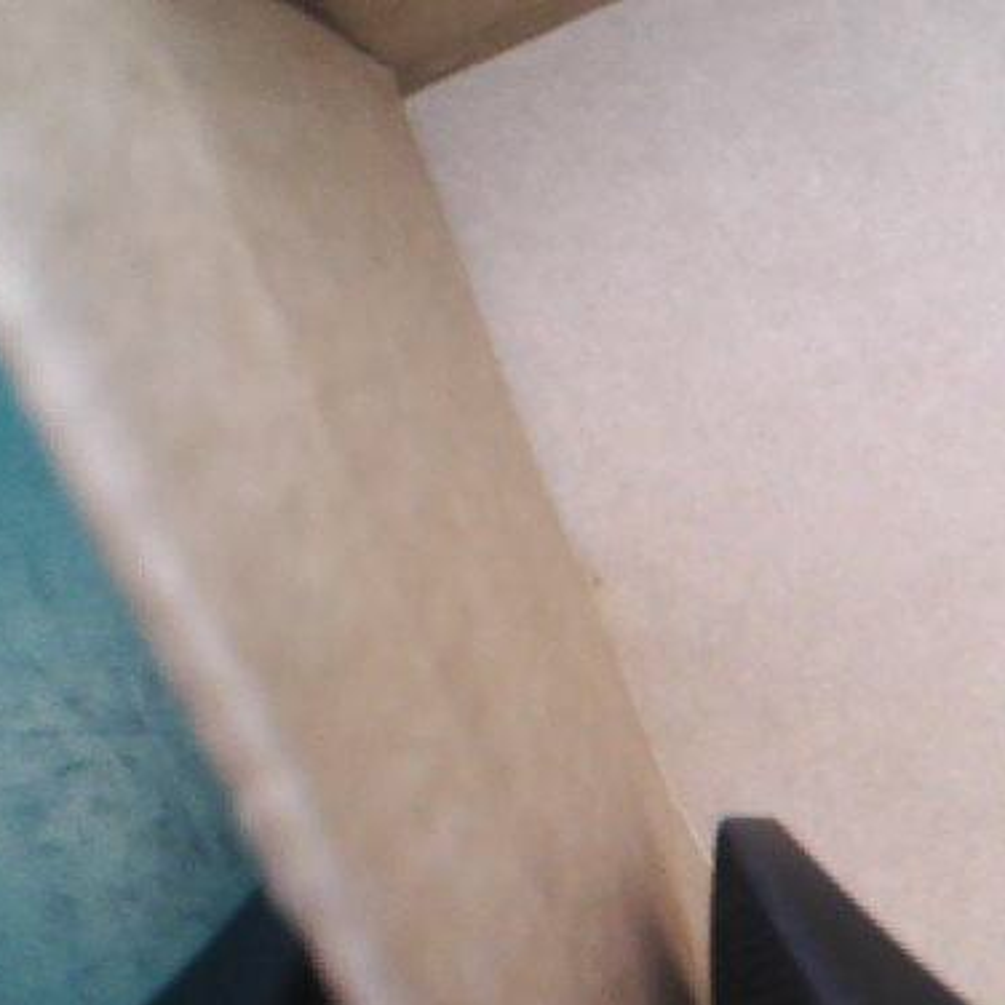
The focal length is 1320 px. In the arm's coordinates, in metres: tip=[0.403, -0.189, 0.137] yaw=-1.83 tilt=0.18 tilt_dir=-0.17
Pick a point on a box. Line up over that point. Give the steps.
Box: pixel (824, 415)
Going straight down, the gripper lands at: (543, 922)
Gap right in the picture ≈ 0.036 m
Gap up in the picture ≈ 0.041 m
Picture right, in the arm's axes = (cos(yaw), sin(yaw)) = (cos(-1.83), sin(-1.83)) = (-0.256, -0.967)
Picture up, in the arm's axes = (-sin(yaw), cos(yaw)) = (0.967, -0.256)
Move = gap right * picture right + gap up * picture up = 0.036 * (-0.256, -0.967) + 0.041 * (0.967, -0.256) = (0.030, -0.045) m
Goal = tip + move = (0.403, -0.189) + (0.030, -0.045) = (0.433, -0.234) m
Distance to move = sqrt(0.030^2 + (-0.045)^2) = 0.054 m
Lined up to begin with (within 0.02 m)? 0.054 >= 0.02, so no
